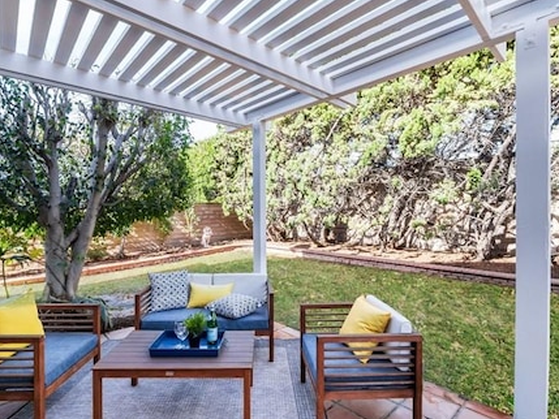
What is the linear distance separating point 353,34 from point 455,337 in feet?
11.5

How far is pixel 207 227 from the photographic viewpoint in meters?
10.5

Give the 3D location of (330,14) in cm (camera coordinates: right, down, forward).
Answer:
(38, -149, 274)

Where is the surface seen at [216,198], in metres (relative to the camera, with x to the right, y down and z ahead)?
(-1.80, -0.33, 10.44)

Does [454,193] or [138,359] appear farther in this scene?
[454,193]

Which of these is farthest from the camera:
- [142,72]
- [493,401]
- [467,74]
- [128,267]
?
[128,267]

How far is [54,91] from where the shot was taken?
14.5 ft

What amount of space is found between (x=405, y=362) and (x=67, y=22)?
11.8ft

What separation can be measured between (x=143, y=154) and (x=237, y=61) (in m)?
2.50

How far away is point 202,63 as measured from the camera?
141 inches

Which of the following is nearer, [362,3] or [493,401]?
[362,3]

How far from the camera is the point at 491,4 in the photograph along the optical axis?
258 cm

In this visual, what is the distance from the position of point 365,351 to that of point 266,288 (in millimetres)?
1904

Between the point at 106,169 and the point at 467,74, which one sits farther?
the point at 467,74

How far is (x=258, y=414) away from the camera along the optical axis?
2.93m

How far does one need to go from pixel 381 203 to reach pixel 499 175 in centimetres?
235

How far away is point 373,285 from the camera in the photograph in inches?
246

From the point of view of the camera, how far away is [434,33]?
9.66ft

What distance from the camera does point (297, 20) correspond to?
2802mm

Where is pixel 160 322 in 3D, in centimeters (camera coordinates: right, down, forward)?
(-123, 116, 382)

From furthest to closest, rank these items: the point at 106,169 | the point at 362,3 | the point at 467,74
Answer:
the point at 467,74, the point at 106,169, the point at 362,3

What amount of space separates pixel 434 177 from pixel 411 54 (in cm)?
417

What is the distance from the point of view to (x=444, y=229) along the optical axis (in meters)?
7.18
